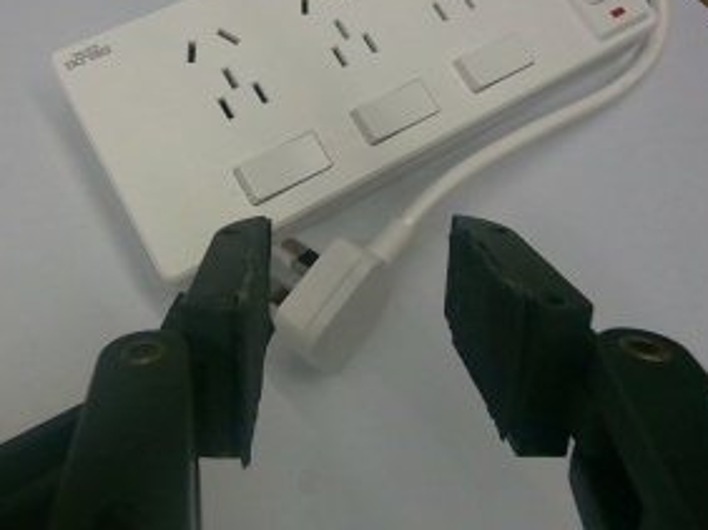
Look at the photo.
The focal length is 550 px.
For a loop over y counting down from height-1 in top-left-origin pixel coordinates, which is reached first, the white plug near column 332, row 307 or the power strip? The white plug.
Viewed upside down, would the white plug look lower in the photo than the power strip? No.
